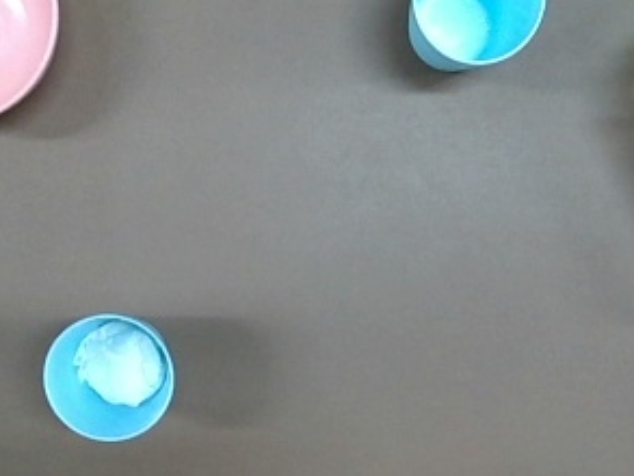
Guess how far the spot at pixel column 436, row 299 is from the lens.
Depth: 58 centimetres.
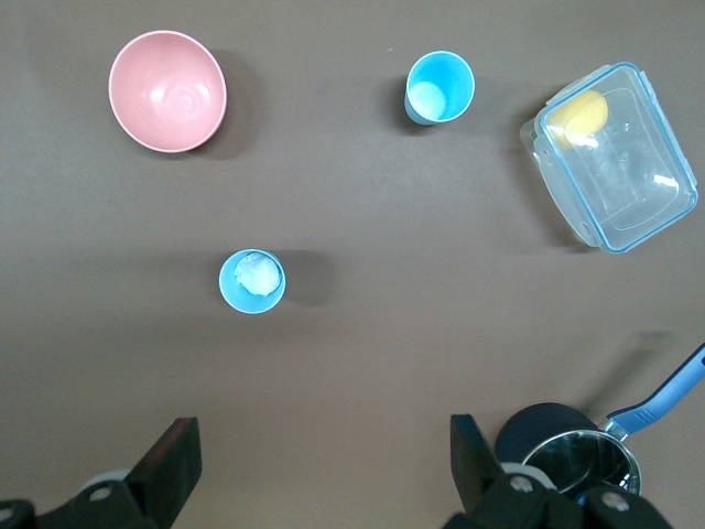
Guess how far the spot at pixel column 275, row 356 is from the lens.
Depth: 59 centimetres.
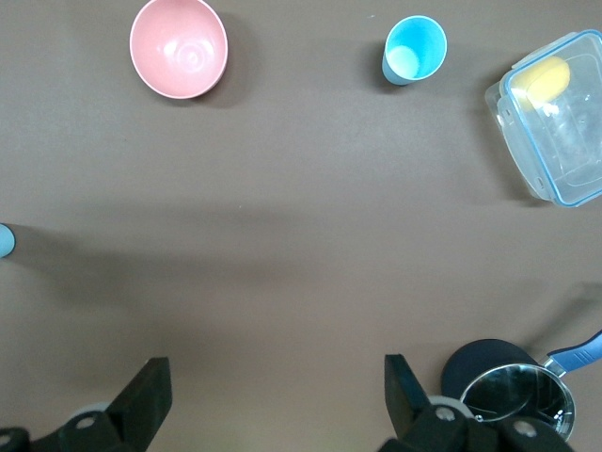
Guess how far the spot at pixel column 423, row 225 is from the lens.
Depth: 57 centimetres.
